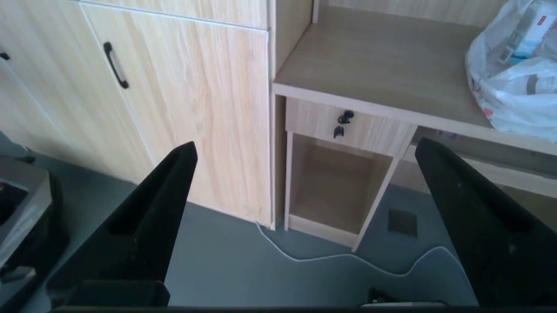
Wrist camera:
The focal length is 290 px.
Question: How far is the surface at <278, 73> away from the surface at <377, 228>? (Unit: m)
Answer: 0.714 metres

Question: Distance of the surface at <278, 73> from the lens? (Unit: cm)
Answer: 59.8 centimetres

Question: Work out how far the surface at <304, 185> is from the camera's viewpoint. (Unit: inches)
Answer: 40.5 inches

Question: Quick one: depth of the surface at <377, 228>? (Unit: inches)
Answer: 41.1 inches

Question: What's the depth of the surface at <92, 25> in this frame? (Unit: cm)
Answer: 61.2 centimetres

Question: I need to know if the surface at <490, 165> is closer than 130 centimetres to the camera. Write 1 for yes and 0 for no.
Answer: 1

